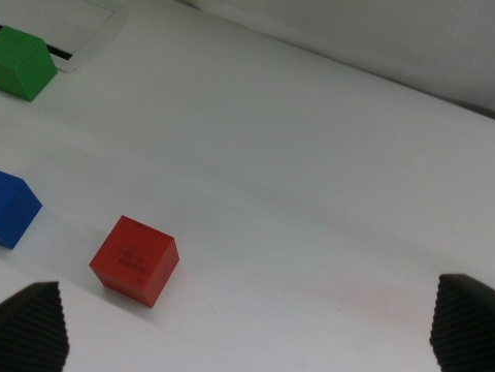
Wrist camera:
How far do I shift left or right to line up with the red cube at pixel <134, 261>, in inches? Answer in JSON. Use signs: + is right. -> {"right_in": -3.5}
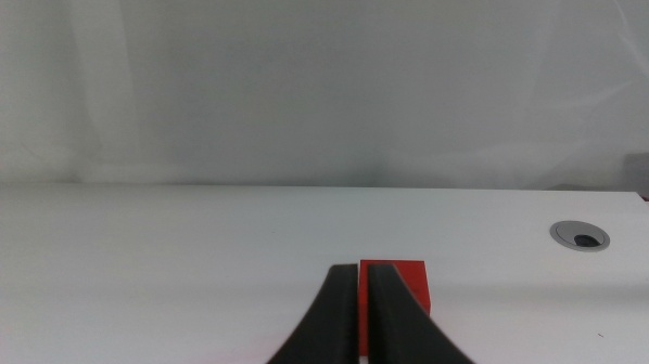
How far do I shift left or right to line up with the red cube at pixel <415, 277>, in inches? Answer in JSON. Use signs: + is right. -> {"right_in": 1.6}
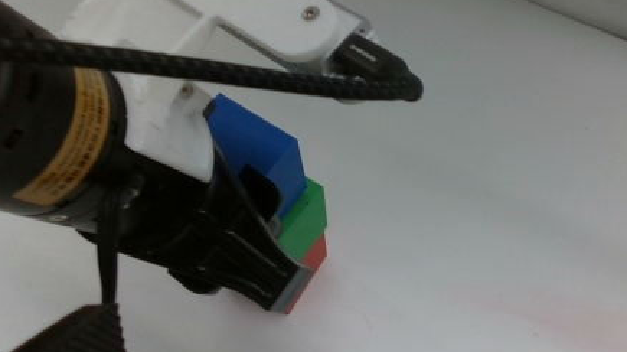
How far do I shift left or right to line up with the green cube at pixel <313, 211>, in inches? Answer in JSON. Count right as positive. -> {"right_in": -1.5}
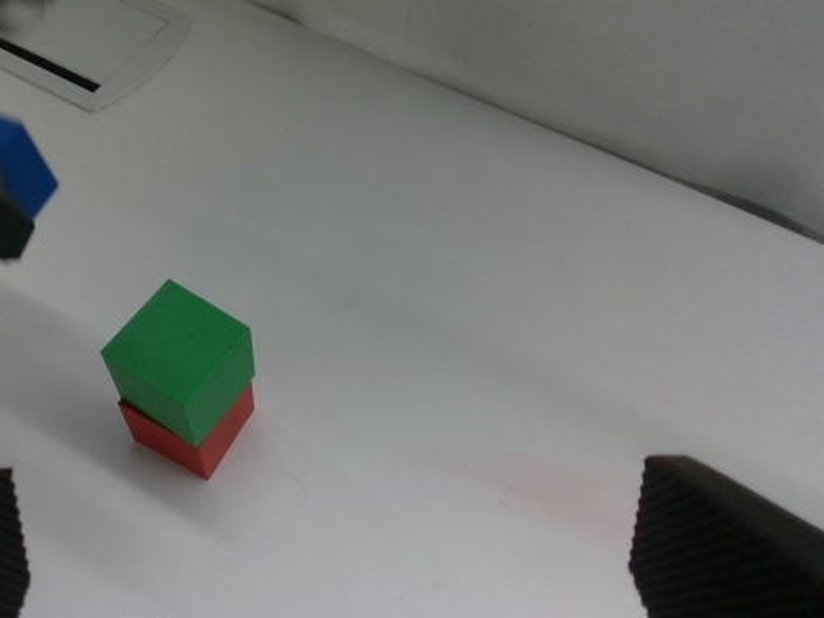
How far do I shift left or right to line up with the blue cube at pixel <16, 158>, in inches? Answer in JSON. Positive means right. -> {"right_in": -5.4}
